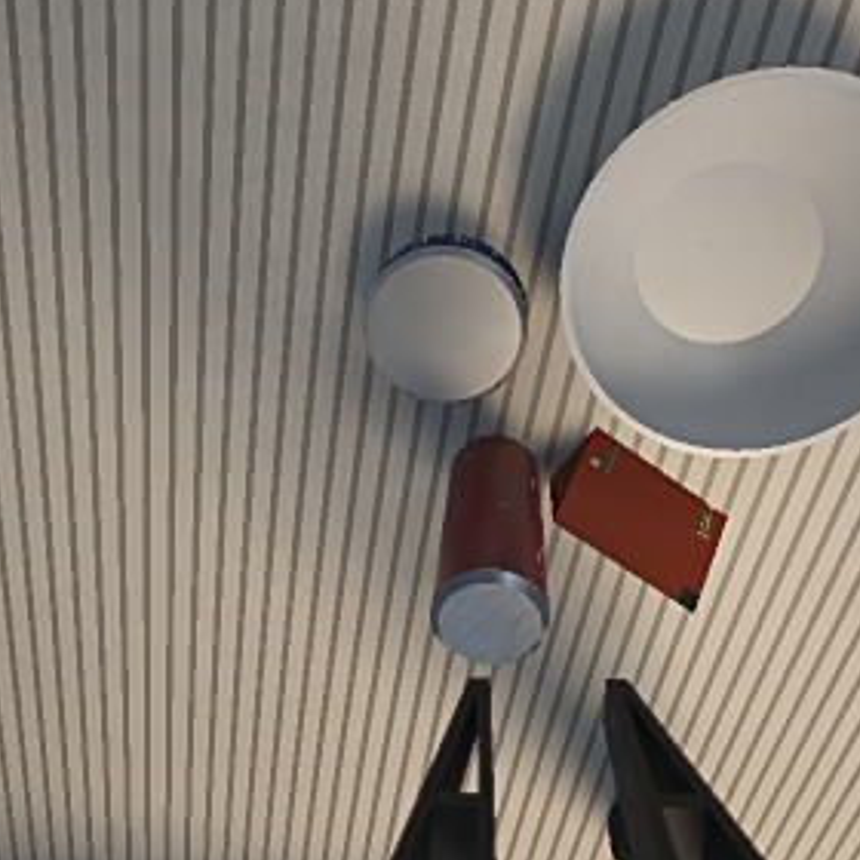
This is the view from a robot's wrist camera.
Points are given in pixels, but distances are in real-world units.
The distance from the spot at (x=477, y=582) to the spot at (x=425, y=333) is 12.8 cm.
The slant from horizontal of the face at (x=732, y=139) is 39°.
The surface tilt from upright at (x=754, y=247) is 90°.
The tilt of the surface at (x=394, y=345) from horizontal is 0°.
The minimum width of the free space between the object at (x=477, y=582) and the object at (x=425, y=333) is 3.4 cm.
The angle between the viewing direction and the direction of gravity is 27°.
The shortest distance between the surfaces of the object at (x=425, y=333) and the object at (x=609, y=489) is 6.6 cm.
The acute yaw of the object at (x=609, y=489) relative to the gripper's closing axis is 36°.
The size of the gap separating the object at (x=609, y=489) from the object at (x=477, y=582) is 0.6 cm.
